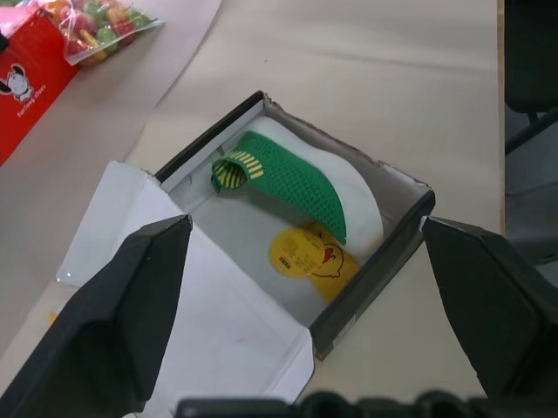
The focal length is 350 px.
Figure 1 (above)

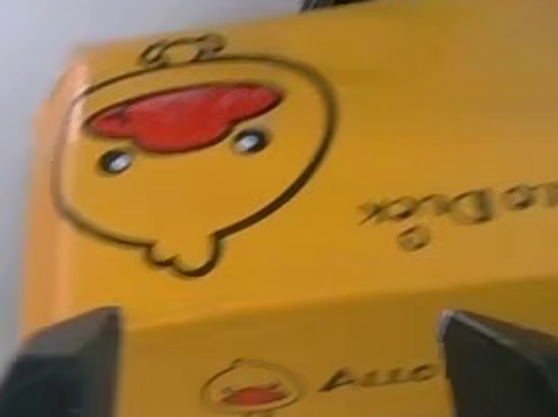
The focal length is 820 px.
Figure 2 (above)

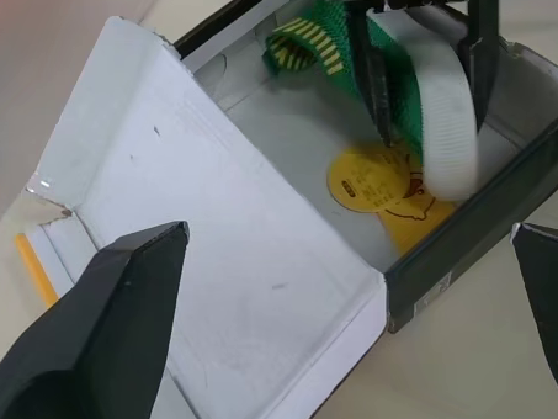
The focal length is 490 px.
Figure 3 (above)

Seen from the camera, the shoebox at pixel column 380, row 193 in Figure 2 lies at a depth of 23.6 cm.
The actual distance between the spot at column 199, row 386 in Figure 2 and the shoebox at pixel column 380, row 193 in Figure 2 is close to 7.7 cm.
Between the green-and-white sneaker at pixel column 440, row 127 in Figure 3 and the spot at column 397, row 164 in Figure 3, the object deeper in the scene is the spot at column 397, row 164 in Figure 3.
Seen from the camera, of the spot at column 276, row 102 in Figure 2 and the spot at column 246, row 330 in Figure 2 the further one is the spot at column 276, row 102 in Figure 2.
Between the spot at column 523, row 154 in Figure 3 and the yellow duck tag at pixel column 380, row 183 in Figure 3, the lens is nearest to the spot at column 523, row 154 in Figure 3.
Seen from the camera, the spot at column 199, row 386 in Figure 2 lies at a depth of 23.7 cm.
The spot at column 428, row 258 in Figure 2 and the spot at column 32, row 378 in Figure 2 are 15.9 cm apart.
